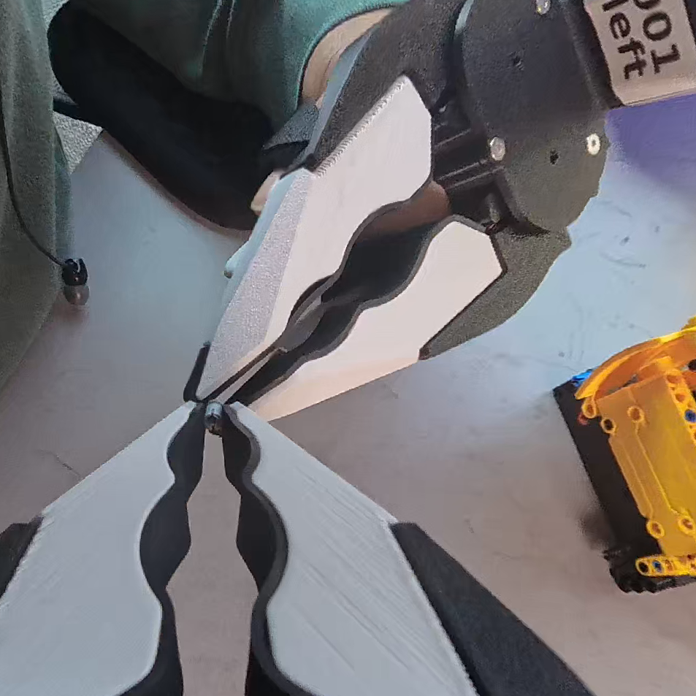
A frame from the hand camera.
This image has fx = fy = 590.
Query: By what amount is the spot at <232, 565> deeper than the spot at <352, 85>?
Result: Approximately 8.3 cm.
Query: What's the distance to the spot at <298, 551> from the camera position?
Result: Approximately 8.6 cm.
Query: what is distance of the spot at <539, 275> to the camera
Result: Approximately 21.2 cm.
